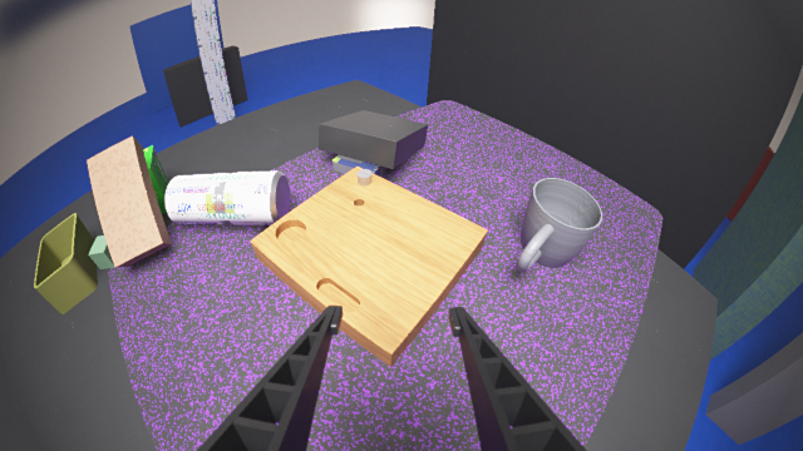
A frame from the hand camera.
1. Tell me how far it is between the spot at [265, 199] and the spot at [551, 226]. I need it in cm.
Around 24.9 cm.
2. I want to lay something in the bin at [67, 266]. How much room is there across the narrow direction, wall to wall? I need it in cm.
Around 6.3 cm.
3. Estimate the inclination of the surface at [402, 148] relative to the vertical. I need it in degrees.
Around 1 deg.
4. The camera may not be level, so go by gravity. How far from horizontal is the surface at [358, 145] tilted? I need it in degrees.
Around 77 deg.
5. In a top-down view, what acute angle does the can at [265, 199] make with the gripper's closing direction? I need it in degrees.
Around 2 deg.
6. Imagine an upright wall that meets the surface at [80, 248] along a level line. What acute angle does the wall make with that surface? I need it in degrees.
Around 0 deg.
